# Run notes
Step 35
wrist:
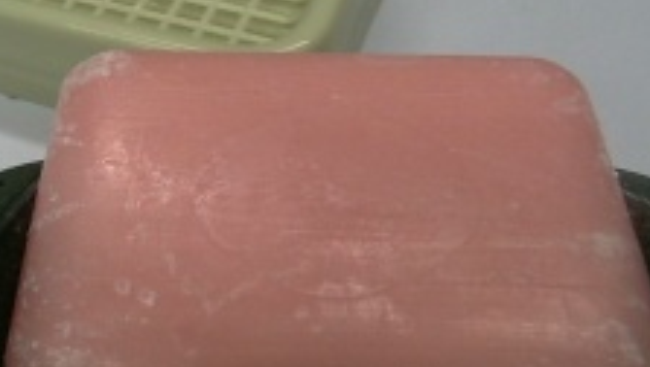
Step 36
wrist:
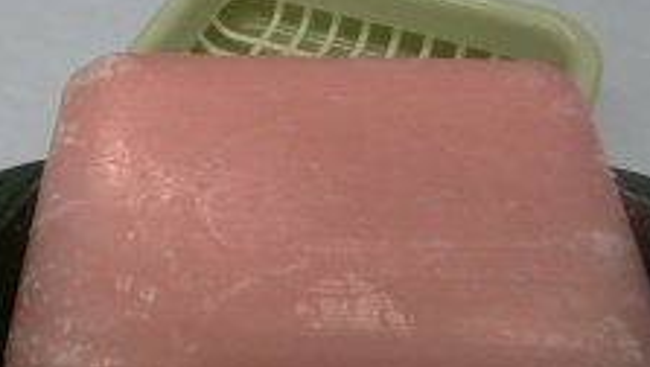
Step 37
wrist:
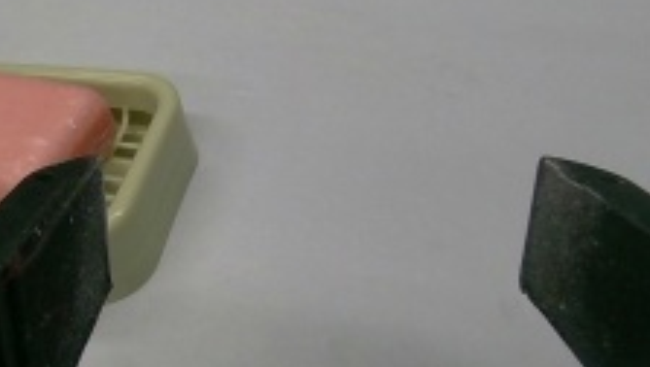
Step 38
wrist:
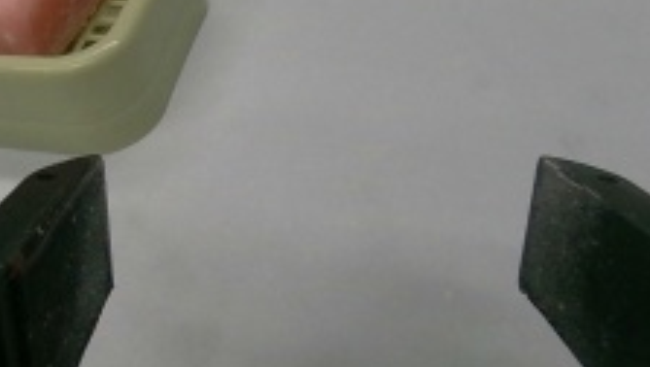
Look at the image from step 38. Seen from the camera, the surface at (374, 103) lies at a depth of 19.3 cm.
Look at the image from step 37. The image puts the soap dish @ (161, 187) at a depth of 21.9 cm.
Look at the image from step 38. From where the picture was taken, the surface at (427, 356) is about 14.7 cm away.
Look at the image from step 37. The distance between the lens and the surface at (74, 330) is 8.5 cm.
